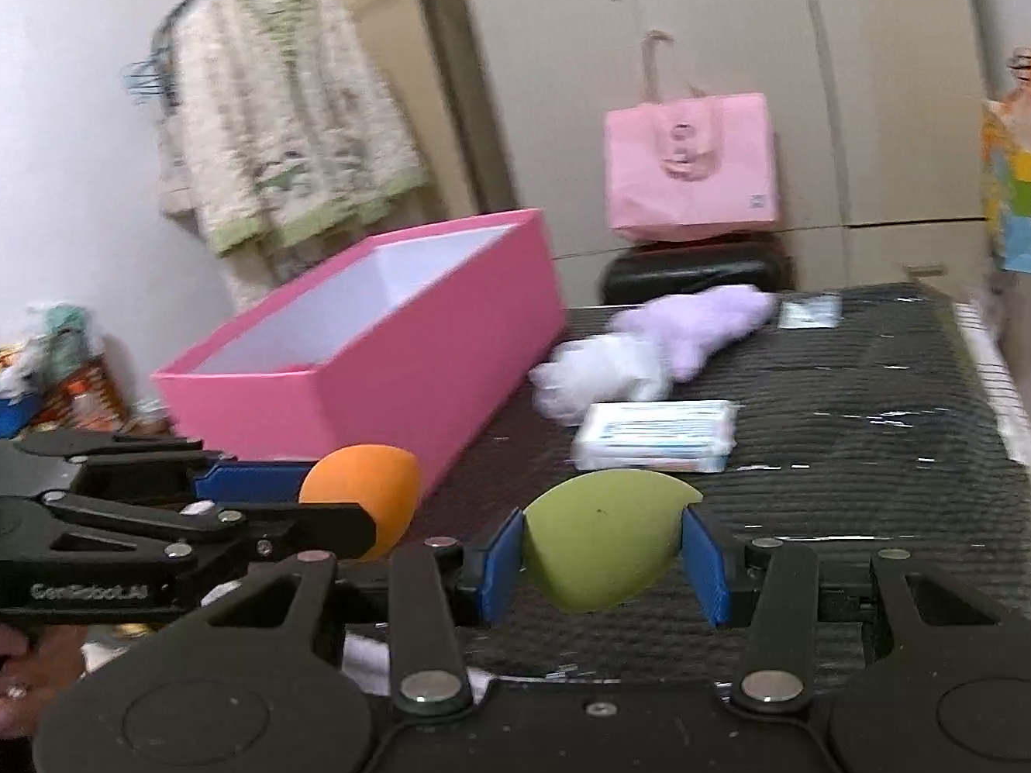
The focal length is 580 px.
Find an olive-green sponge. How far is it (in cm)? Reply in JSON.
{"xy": [601, 543], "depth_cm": 13.7}
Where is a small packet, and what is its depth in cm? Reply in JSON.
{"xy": [811, 312], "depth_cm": 42.8}
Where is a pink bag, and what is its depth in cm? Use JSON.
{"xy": [691, 167], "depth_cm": 100.9}
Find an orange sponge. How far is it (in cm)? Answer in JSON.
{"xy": [369, 492], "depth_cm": 18.8}
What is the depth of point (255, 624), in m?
0.07
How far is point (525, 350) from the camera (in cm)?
45.6
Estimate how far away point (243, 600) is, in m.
0.07
